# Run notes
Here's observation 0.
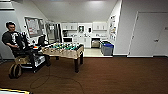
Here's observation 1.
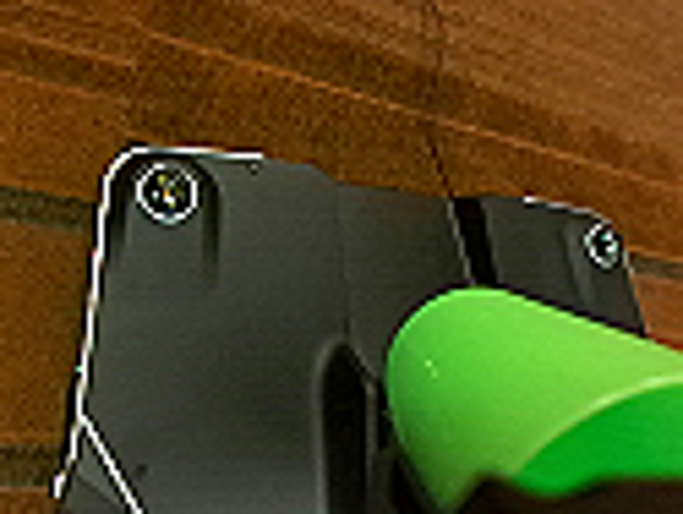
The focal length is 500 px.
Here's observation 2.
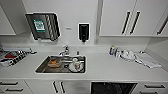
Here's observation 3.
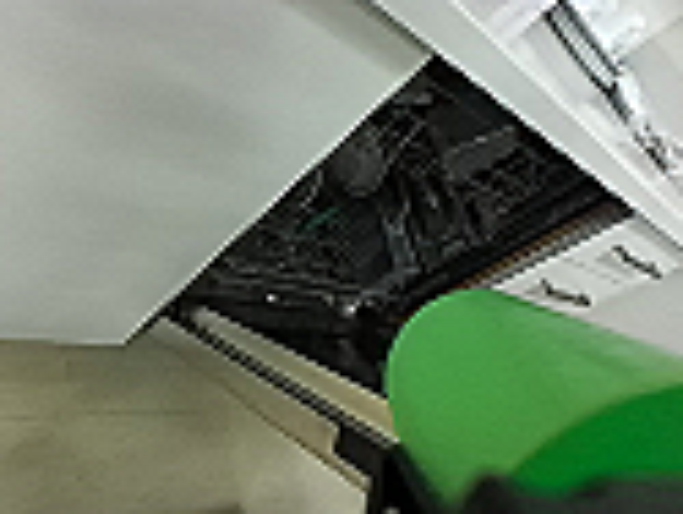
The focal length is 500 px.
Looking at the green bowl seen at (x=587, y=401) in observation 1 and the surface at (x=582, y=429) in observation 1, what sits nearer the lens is the green bowl seen at (x=587, y=401) in observation 1.
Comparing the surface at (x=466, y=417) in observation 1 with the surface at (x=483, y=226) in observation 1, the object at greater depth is the surface at (x=483, y=226) in observation 1.
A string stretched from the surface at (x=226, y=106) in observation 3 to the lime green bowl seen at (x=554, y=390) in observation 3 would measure 43.6 cm.
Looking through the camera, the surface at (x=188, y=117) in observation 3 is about 47.5 cm away.
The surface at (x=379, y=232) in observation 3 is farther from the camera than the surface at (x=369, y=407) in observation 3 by 68.6 cm.
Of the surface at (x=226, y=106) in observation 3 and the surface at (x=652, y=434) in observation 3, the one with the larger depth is the surface at (x=226, y=106) in observation 3.
